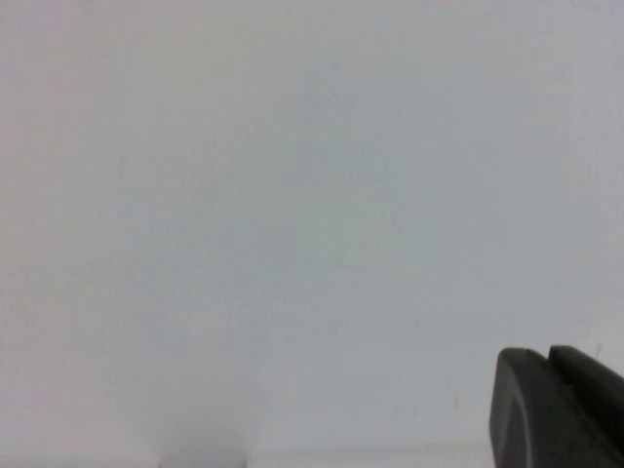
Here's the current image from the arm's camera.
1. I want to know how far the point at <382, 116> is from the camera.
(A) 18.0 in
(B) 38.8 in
(A) 18.0 in
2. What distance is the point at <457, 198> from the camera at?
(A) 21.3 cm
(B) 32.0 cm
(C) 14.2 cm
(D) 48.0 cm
(D) 48.0 cm
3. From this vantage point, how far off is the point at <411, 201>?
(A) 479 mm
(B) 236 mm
(A) 479 mm
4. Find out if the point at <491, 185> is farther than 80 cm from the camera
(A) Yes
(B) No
(B) No
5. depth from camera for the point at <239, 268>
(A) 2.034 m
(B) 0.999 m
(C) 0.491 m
(C) 0.491 m
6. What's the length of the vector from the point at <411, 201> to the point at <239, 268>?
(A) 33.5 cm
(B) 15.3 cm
(B) 15.3 cm
